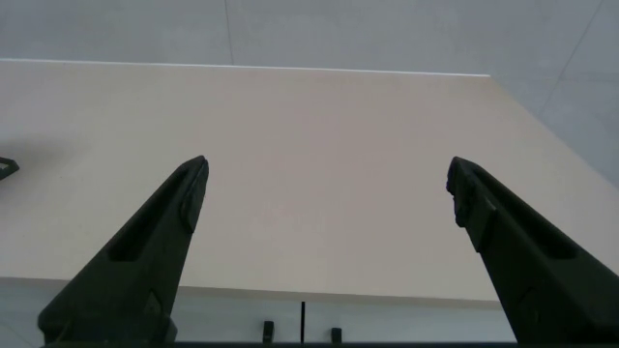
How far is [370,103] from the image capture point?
0.580m

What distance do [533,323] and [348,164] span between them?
37.7 cm

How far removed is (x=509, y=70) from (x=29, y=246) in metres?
0.936

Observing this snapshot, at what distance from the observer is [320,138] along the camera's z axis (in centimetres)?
49.4

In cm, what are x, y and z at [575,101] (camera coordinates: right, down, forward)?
(67.5, -18.4, 79.0)

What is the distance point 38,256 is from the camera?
329 mm

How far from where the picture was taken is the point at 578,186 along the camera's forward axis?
0.434 meters

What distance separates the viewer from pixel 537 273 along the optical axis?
7.3 centimetres

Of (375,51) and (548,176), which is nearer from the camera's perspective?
(548,176)

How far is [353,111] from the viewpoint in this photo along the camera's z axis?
0.557m

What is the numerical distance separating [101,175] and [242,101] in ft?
0.846

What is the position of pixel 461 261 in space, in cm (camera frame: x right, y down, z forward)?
(16.4, 9.3, 33.7)

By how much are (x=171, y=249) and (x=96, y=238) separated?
0.329 meters

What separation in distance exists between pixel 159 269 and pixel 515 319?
9.3cm

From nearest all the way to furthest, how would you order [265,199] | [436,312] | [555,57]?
[436,312], [265,199], [555,57]

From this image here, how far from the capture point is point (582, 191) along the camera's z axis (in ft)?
1.393

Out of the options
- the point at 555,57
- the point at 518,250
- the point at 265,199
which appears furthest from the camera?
the point at 555,57

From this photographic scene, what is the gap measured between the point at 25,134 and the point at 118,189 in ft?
0.773

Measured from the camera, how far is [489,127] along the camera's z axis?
0.540 metres

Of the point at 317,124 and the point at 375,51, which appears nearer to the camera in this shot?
the point at 317,124

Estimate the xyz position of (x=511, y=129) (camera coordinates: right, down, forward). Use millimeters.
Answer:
(348, -79, 538)

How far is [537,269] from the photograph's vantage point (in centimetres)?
7.3
